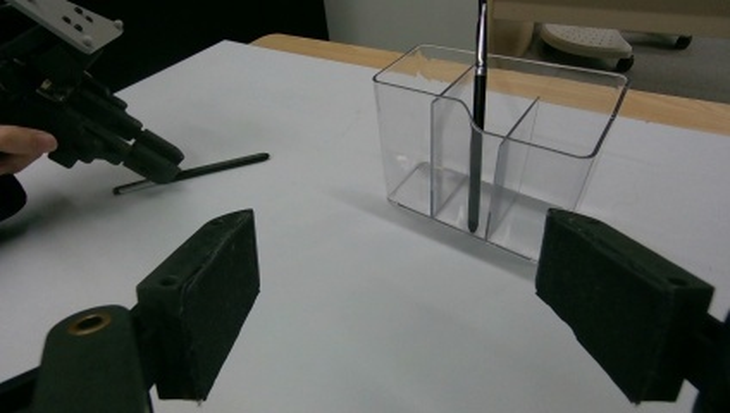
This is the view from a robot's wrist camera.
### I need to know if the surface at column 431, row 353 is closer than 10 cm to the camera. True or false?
false

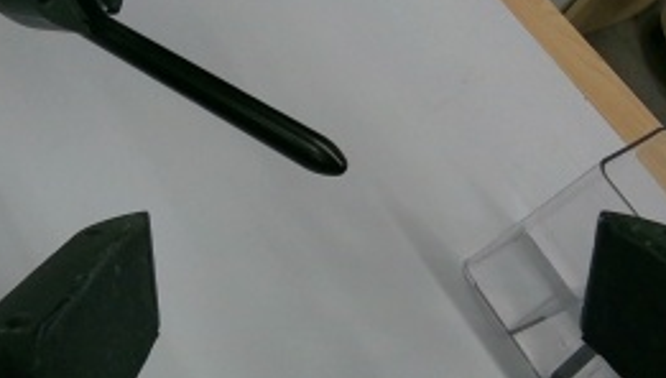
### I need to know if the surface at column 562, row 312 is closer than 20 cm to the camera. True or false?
false

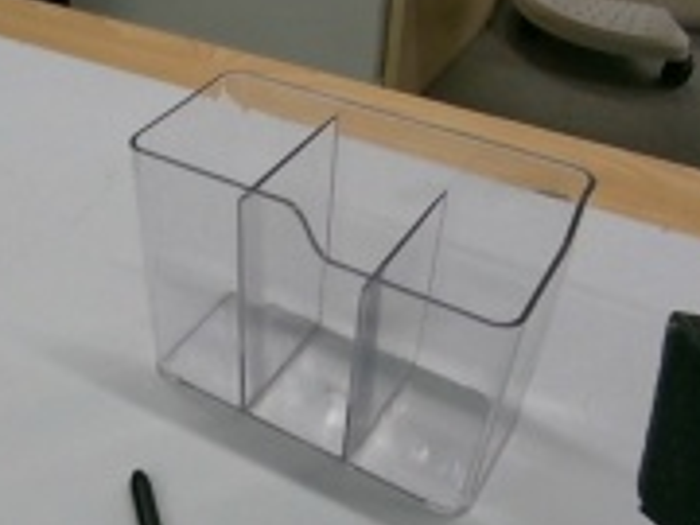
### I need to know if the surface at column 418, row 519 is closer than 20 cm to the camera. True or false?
false

